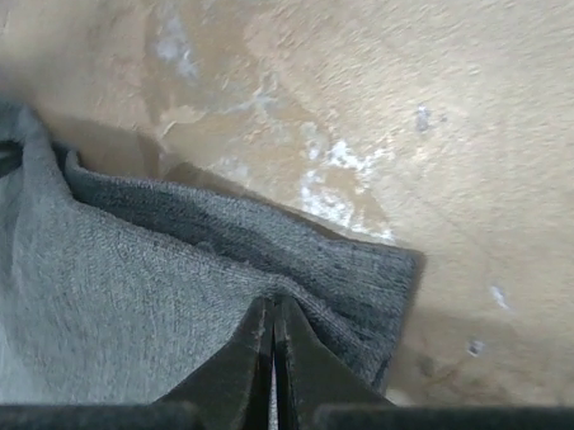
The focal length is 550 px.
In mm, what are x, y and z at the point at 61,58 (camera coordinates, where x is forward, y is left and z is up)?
(211, 86, 59)

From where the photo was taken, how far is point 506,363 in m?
0.121

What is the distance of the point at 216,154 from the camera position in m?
0.168

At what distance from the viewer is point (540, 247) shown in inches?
4.53

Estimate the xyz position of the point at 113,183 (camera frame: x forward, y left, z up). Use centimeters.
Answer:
(18.8, 5.9, 1.1)

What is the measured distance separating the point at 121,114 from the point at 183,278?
65mm

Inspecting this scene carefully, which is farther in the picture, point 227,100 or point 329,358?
point 227,100

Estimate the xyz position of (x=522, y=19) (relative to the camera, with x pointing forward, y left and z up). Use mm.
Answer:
(114, -47, 39)

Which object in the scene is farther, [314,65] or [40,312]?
[40,312]

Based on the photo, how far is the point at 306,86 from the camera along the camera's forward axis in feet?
0.480

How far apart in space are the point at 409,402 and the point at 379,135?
0.069m

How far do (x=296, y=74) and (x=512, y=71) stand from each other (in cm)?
5.5

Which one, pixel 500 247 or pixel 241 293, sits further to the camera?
pixel 241 293

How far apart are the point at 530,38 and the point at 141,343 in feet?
0.487

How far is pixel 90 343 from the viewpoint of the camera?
0.207 m

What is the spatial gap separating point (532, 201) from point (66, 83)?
0.565ft

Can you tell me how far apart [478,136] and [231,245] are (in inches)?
2.96

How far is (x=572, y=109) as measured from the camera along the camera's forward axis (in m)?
0.110

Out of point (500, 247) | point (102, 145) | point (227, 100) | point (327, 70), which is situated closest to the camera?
point (500, 247)

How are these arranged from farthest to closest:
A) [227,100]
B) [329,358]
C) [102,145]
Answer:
[102,145] > [227,100] > [329,358]

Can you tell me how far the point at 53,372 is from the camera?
227 millimetres

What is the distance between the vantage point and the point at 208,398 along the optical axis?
7.8cm

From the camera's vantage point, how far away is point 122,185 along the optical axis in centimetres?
18.6
